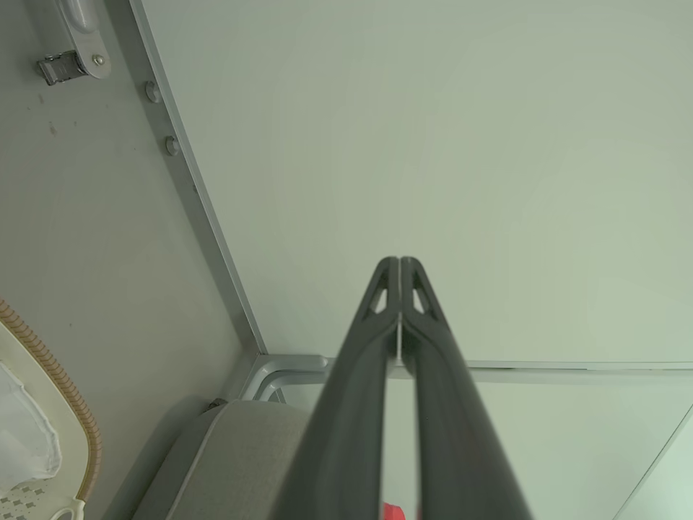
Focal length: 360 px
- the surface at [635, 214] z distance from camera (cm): 55.8
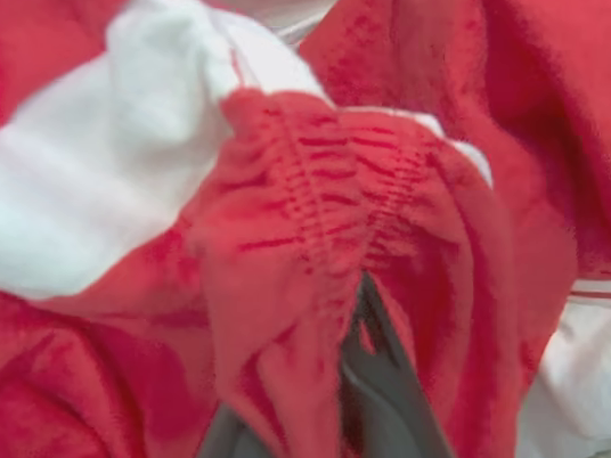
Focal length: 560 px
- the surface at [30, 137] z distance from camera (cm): 9.6
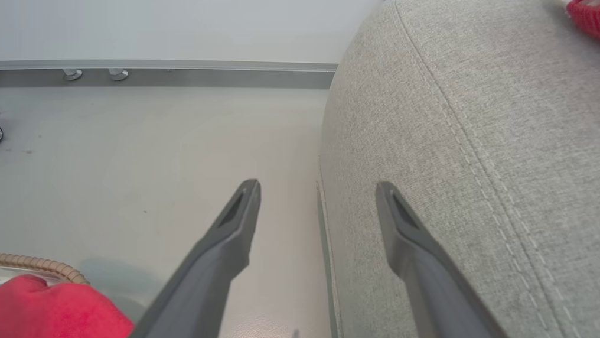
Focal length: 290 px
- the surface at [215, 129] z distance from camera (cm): 57.7
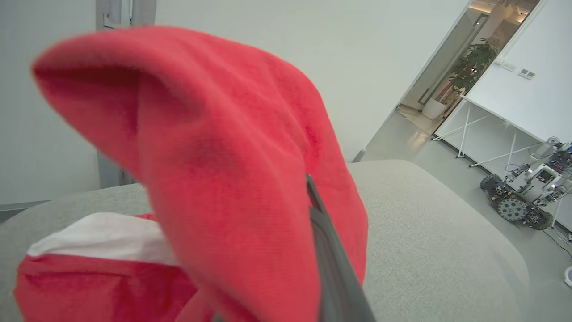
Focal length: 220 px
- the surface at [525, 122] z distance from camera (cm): 252.9
